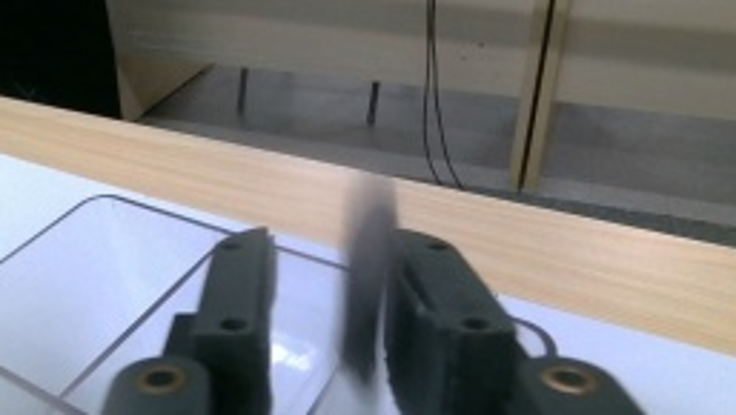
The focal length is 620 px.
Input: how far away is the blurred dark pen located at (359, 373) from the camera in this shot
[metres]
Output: 0.092
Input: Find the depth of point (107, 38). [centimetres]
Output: 125.0
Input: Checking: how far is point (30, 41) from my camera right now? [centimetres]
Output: 119.0
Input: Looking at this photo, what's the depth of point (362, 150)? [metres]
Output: 1.717
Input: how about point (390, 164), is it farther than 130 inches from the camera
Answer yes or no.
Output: No.
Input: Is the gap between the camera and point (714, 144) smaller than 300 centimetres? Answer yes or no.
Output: Yes.
